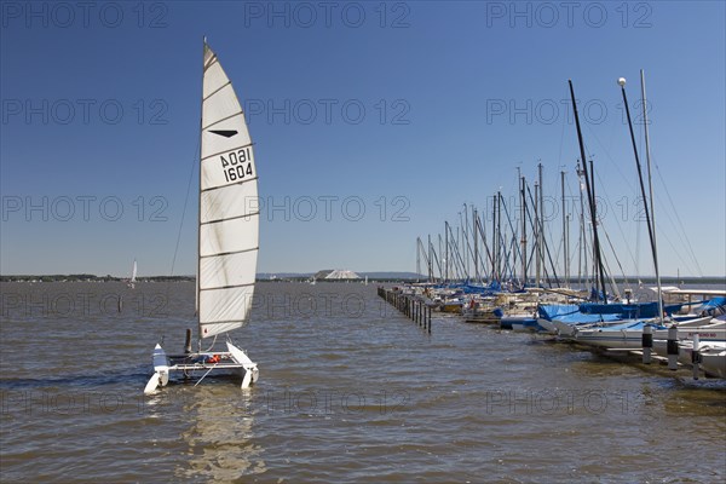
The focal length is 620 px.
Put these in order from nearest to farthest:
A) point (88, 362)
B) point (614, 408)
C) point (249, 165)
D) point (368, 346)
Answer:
1. point (614, 408)
2. point (249, 165)
3. point (88, 362)
4. point (368, 346)

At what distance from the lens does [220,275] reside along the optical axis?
17.7m

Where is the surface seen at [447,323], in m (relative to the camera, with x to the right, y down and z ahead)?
(5.58, 5.42, 41.06)

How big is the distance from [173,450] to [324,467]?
2.90 m

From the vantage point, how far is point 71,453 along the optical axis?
36.0 ft

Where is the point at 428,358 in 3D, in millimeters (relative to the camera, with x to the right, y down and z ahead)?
(2536, 4490, 23781)

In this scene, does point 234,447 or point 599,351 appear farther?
point 599,351

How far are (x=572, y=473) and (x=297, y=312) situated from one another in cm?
4897

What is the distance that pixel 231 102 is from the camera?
1756 centimetres

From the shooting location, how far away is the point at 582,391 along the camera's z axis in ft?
54.6

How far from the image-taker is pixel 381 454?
1087 cm

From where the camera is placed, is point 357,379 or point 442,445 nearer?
point 442,445

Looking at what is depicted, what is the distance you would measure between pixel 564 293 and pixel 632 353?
14.3 m

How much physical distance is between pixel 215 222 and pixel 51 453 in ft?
25.8

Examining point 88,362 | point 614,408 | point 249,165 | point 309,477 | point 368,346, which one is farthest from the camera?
point 368,346

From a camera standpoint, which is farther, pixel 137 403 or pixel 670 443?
pixel 137 403

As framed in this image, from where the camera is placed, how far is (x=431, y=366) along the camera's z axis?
857 inches

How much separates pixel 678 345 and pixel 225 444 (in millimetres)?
13096

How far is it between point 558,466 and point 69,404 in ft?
37.3

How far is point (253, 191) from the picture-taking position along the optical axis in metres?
17.9

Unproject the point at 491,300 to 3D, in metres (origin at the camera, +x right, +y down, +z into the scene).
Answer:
(9.61, 4.37, 46.09)

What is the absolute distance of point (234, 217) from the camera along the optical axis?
17.6 metres

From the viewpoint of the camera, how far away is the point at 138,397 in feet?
51.5
